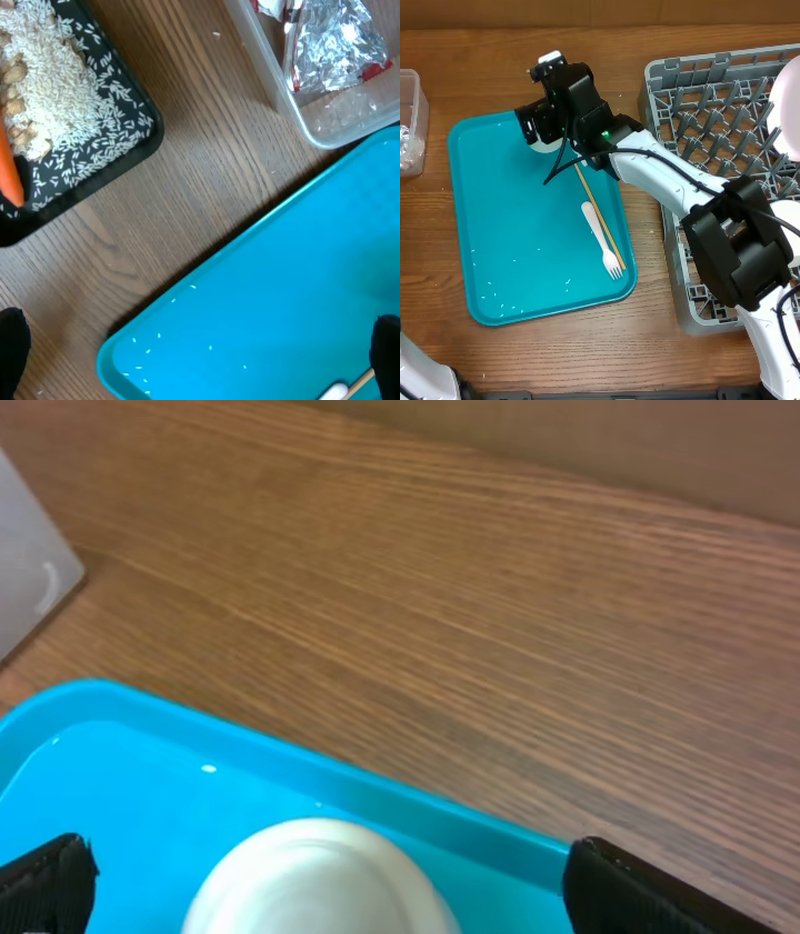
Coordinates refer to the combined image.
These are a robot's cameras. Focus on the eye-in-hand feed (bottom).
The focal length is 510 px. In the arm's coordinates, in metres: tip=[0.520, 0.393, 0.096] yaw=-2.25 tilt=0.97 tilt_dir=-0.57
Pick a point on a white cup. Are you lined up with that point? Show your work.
White cup: pixel (309, 886)
Spot straight below the gripper: (334, 872)
Gap right in the picture ≈ -0.005 m
Gap up in the picture ≈ -0.003 m
Picture right, in the arm's axes = (cos(yaw), sin(yaw)) = (cos(-2.25), sin(-2.25)) = (-0.628, -0.778)
Picture up, in the arm's axes = (-sin(yaw), cos(yaw)) = (0.778, -0.628)
Move = gap right * picture right + gap up * picture up = -0.005 * (-0.628, -0.778) + (-0.003) * (0.778, -0.628) = (0.001, 0.006) m
Goal = tip + move = (0.520, 0.393) + (0.001, 0.006) = (0.521, 0.399) m
Length of the move = sqrt(0.001^2 + 0.006^2) = 0.006 m
Lined up (within 0.02 m)? 0.006 < 0.02, so yes
